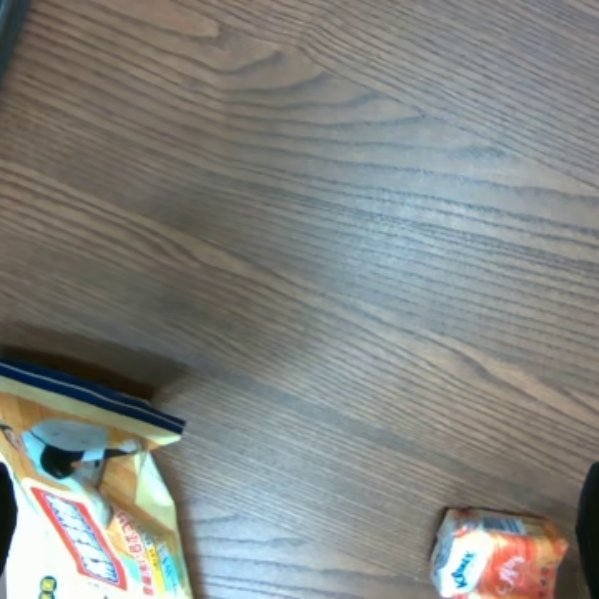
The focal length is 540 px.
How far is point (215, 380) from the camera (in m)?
0.349
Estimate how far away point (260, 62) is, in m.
0.320
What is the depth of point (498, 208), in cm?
33.4
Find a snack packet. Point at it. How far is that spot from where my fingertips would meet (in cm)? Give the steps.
Where the fingertips would meet: pixel (280, 492), depth ≈ 9.5 cm
Snack packet: pixel (501, 549), depth ≈ 33.8 cm
Ahead = object depth - fingertip depth = 33.8 - 9.5 = 24.3 cm
Right of the fingertips ≈ 13.7 cm
Down from the fingertips ≈ 12.3 cm
Total distance = sqrt(ahead^2 + right^2 + down^2) = sqrt(24.3^2 + 13.7^2 + 12.3^2) = 30.5 cm
